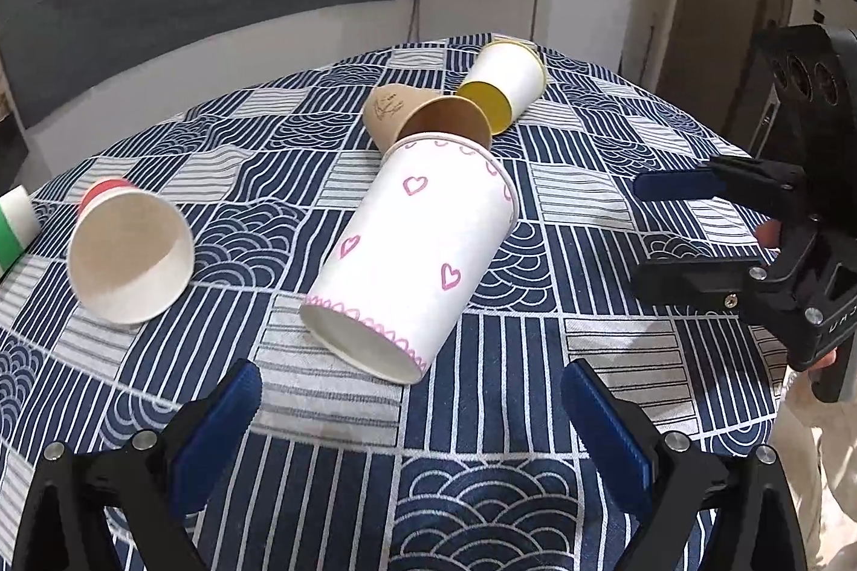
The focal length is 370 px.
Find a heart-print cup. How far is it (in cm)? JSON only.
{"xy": [405, 266], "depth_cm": 12.5}
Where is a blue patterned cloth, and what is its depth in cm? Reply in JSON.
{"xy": [452, 501], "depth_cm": 11.8}
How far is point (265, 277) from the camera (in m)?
0.19
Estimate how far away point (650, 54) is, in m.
1.86
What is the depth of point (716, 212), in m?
0.24
